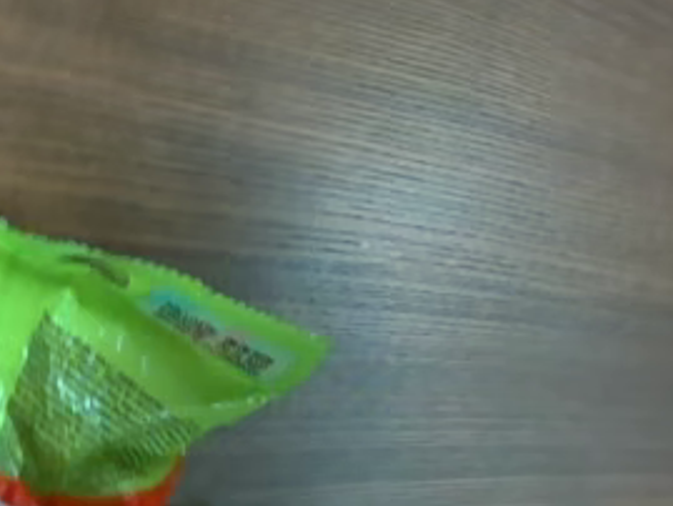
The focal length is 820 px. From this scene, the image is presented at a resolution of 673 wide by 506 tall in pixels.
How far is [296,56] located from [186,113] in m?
0.04

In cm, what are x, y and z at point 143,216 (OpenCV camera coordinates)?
(-5.4, -1.0, 22.5)

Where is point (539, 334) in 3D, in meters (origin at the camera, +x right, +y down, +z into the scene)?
(0.080, 0.033, 0.337)

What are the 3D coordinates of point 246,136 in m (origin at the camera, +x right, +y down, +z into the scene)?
(-0.027, -0.034, 0.240)

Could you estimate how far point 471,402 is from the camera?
1.051ft

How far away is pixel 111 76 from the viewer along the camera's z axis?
21.2 centimetres

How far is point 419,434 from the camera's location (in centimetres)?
30.6

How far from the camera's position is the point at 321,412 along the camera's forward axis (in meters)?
0.28

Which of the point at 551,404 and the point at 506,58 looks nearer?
the point at 506,58

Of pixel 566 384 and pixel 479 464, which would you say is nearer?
pixel 479 464

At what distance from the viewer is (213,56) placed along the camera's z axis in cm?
22.9

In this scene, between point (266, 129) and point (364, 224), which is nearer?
point (266, 129)

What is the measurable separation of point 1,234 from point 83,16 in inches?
2.69

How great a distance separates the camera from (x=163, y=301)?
187 mm

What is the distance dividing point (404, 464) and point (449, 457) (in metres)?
0.02

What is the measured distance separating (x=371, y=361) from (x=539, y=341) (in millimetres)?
86

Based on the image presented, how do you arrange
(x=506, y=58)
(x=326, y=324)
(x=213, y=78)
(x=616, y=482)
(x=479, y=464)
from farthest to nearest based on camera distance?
(x=616, y=482) > (x=479, y=464) > (x=506, y=58) > (x=326, y=324) > (x=213, y=78)

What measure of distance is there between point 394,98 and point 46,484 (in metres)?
0.16

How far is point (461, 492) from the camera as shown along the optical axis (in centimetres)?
32.8

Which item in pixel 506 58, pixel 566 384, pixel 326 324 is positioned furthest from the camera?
pixel 566 384

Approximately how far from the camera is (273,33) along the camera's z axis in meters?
0.24

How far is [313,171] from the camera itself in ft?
0.84

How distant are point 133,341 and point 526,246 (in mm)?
181
